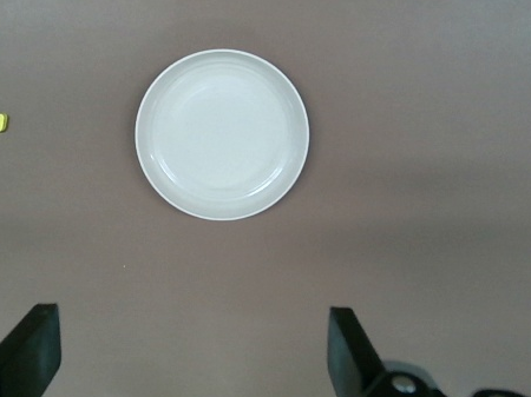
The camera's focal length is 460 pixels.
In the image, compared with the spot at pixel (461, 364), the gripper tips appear higher.
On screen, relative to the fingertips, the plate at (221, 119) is higher.
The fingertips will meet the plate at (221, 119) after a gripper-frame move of 0 in to the right, 2 in up and 15 in forward.
